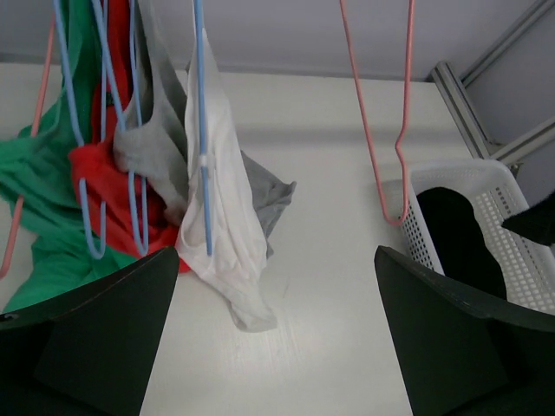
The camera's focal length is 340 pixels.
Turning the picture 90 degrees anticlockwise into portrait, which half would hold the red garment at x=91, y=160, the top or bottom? Bottom.
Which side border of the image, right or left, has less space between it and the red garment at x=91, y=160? Left.
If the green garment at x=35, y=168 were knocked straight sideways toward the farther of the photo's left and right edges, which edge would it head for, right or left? Right.
